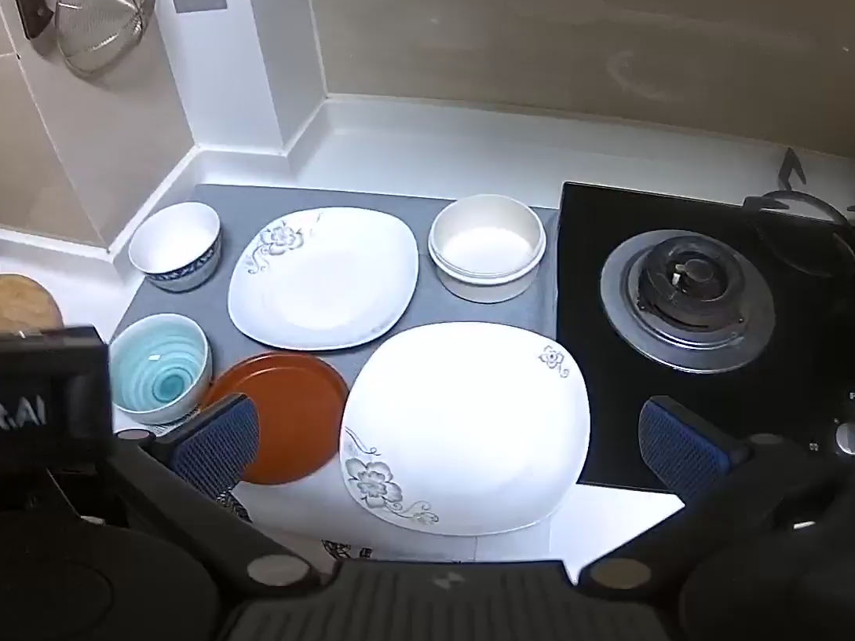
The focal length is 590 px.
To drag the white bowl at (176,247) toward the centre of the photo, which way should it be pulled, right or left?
right
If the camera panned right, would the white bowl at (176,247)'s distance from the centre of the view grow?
yes
